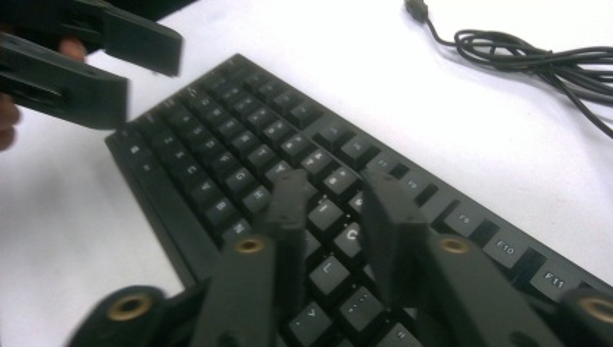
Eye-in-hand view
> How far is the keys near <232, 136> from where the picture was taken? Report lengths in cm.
20.4
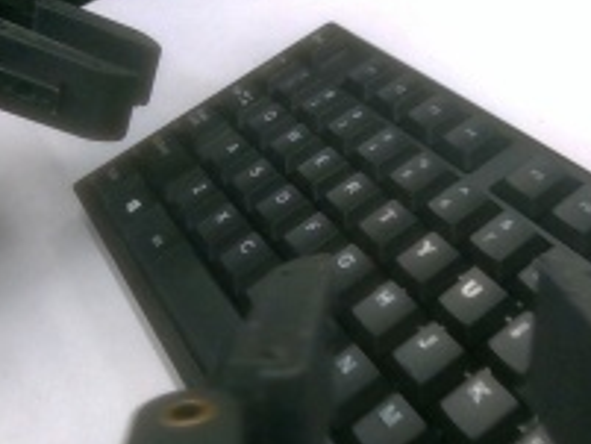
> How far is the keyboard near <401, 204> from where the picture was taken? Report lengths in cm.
19.8
